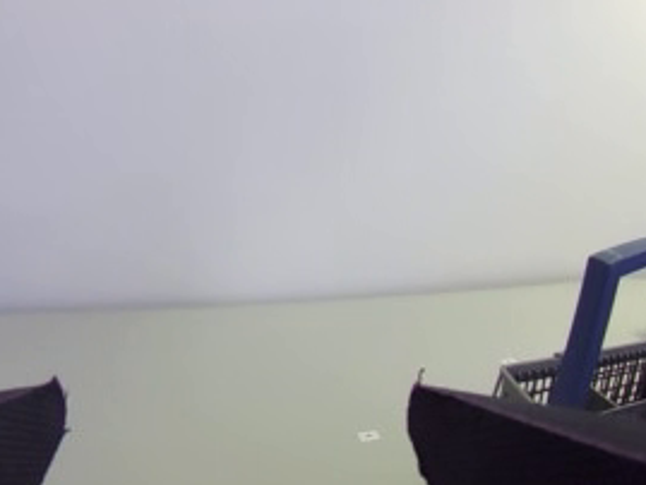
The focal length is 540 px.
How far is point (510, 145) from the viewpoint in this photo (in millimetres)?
856

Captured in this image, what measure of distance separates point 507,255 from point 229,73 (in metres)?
0.542

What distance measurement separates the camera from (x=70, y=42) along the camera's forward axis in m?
0.674

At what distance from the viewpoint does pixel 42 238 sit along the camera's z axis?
2.372 feet

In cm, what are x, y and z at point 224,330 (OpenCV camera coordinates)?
(-12.8, 11.5, 69.8)

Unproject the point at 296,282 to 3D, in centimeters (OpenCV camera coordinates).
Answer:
(-4.0, 6.0, 82.4)

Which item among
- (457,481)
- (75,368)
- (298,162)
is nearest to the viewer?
(457,481)

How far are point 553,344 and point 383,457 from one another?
0.337 metres

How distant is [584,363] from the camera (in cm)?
24.7

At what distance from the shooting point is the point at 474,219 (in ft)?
2.853

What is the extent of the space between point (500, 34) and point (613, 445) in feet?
2.890

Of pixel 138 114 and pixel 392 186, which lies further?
pixel 392 186

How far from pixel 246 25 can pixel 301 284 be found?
1.289ft

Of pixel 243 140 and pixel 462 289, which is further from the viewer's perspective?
pixel 462 289

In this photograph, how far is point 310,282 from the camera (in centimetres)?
82.9

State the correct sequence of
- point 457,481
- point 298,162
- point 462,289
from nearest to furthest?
point 457,481 < point 298,162 < point 462,289

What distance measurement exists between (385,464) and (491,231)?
551 millimetres

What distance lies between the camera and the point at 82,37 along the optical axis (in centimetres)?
67.7

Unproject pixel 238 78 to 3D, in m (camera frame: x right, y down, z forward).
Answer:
(-0.114, -0.234, 0.741)

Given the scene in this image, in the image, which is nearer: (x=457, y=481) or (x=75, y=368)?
(x=457, y=481)

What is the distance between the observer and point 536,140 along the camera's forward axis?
86.7 centimetres

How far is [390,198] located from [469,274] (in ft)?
0.643

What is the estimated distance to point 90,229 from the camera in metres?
0.738
